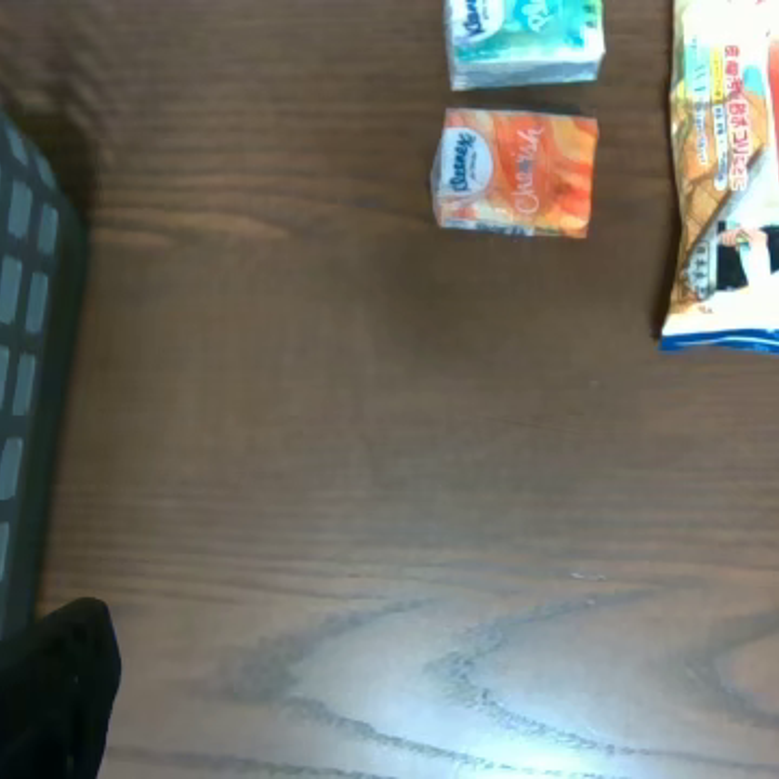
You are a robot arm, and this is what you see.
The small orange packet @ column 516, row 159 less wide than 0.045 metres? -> no
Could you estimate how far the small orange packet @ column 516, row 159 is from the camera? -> approximately 0.328 metres
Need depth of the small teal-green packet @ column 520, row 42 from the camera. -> approximately 0.333 metres
